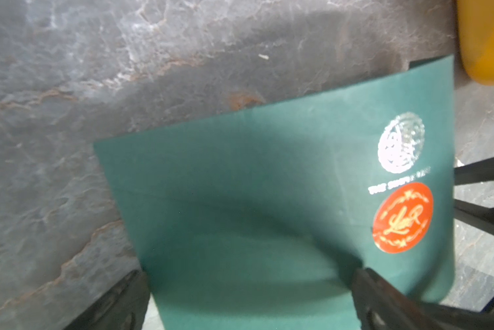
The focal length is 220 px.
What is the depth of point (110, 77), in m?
0.08
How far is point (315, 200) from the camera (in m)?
0.09
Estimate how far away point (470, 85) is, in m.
0.21
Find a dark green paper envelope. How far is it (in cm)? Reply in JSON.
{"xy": [248, 205], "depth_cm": 9.0}
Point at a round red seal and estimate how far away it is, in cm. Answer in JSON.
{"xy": [404, 213], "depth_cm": 10.1}
